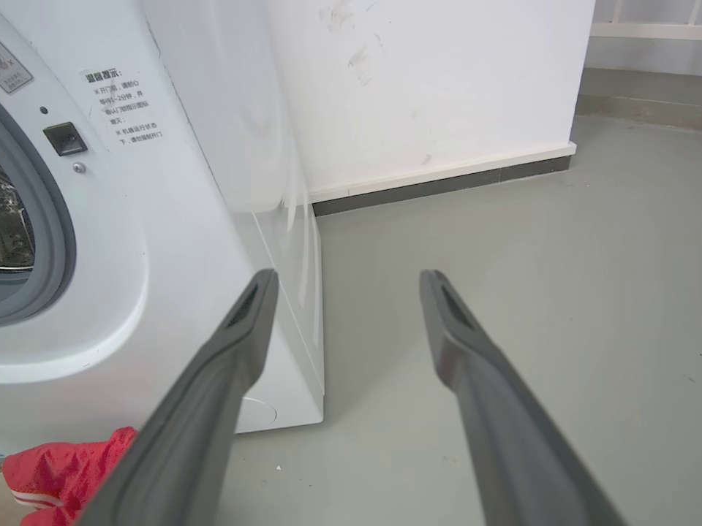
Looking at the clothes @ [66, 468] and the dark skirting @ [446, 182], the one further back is the dark skirting.
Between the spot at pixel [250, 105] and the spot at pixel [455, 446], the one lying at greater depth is the spot at pixel [455, 446].
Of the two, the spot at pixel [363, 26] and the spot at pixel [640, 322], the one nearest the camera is the spot at pixel [640, 322].
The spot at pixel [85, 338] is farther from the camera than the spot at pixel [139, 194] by 13 cm.
